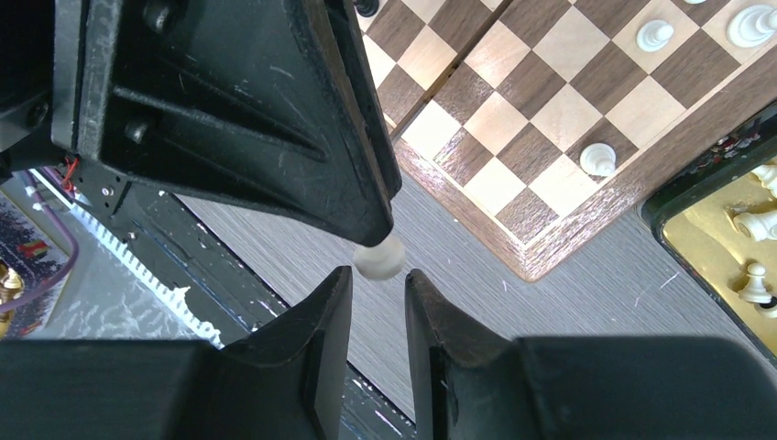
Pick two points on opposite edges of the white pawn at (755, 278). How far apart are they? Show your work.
Physical span: about 2.5 cm
Edges: (755, 263), (755, 302)
Span in the image = 302 - 263 = 39 px
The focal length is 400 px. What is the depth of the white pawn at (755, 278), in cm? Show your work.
Depth = focal length * physical span / span in the image = 400 * 2.5 / 39 = 25.6 cm
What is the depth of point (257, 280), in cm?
40.8
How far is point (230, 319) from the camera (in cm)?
43.5
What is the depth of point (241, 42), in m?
0.09
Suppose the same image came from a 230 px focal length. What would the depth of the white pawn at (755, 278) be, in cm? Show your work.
Depth = focal length * physical span / span in the image = 230 * 2.5 / 39 = 14.7 cm
